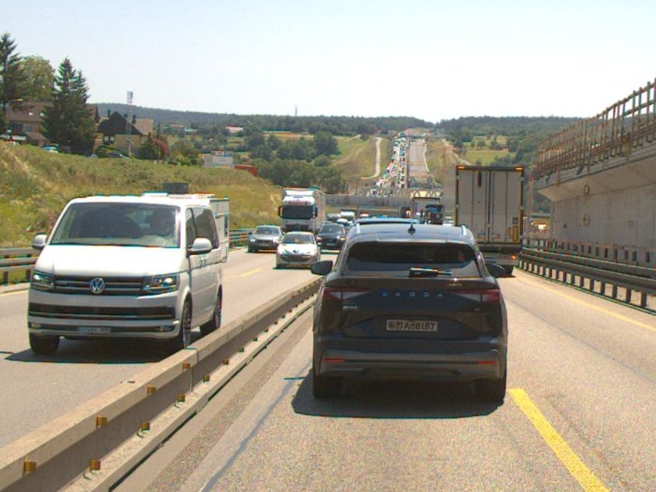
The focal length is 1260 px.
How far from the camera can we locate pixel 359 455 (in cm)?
895

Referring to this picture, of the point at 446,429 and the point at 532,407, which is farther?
the point at 532,407

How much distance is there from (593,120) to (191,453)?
47851mm

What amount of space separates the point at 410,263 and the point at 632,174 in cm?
3866

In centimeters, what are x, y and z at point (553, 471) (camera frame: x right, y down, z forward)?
(147, 141, 818)

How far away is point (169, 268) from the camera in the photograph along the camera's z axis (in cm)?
1612

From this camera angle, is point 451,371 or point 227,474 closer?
point 227,474

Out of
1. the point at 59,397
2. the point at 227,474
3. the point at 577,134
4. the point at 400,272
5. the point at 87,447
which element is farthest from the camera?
the point at 577,134

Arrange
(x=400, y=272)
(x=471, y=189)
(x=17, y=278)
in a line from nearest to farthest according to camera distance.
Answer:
(x=400, y=272) → (x=17, y=278) → (x=471, y=189)

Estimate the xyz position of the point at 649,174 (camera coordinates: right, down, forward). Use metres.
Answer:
(11.78, -2.51, 45.56)

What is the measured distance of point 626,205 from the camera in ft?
172

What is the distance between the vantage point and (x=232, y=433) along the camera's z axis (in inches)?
387

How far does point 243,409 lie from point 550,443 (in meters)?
3.03

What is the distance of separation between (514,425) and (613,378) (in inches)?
154

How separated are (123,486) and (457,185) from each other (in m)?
39.9

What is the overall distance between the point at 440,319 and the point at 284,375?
3.49 meters

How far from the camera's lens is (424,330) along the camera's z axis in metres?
10.8

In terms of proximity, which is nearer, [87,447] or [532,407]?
[87,447]

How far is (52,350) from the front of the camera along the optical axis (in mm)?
16569

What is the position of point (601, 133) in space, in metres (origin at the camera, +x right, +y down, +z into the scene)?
(11.41, -4.49, 51.94)

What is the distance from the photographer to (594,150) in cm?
5348

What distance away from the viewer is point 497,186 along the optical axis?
47.3 metres

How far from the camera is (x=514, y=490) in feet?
25.0
